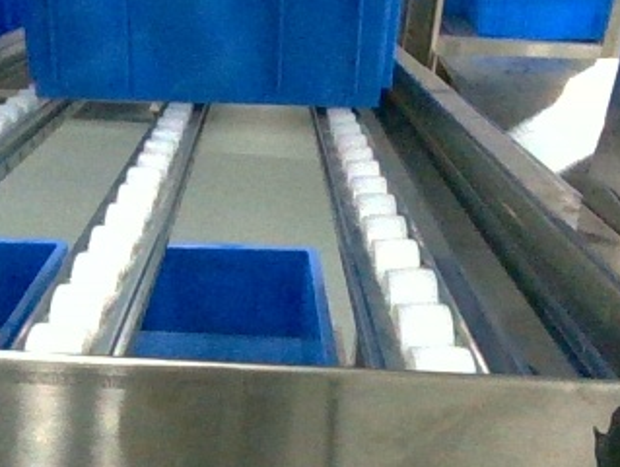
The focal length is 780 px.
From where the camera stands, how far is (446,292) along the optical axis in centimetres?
37.8

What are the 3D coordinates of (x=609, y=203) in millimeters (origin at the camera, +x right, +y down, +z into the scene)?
(136, -14, 380)

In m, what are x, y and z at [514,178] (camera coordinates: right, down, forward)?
(0.109, -0.030, 0.443)

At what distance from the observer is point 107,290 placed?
35.6cm

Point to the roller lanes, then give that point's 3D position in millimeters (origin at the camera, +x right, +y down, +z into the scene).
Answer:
(131, 215), at (-104, -11, 446)

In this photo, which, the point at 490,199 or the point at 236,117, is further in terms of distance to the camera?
the point at 236,117

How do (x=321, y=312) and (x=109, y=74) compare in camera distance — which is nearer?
(x=109, y=74)

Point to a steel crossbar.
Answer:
[218, 448]

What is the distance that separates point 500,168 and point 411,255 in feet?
0.314

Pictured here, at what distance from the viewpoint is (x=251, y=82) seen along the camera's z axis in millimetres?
698

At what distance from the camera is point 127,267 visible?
1.265 ft

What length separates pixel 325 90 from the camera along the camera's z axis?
702 millimetres

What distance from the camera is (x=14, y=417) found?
0.762 feet

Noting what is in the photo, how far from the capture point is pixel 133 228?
16.85 inches

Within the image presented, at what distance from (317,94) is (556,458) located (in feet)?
1.646

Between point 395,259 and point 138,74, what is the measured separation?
0.382m

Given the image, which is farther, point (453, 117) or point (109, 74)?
point (109, 74)

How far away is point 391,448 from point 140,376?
0.079 m

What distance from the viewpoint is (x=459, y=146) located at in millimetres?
551
